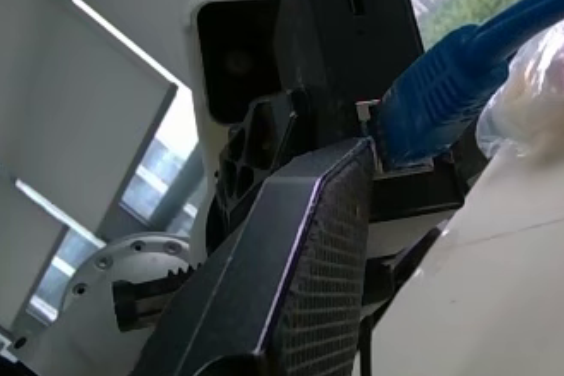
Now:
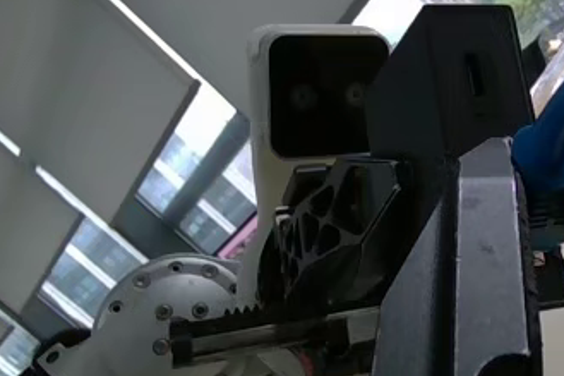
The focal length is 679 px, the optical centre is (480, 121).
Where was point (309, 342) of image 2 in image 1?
hidden
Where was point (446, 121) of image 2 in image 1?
moved
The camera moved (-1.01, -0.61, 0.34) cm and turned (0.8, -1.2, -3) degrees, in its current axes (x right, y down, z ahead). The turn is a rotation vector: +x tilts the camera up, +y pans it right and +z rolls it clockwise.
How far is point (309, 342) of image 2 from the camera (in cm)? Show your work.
Same point in image 1: hidden, so can't triangulate
Depth ≈ 17.5 cm
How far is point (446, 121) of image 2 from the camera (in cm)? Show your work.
Same point in image 1: it moved, so can't triangulate
Depth ≈ 13.2 cm
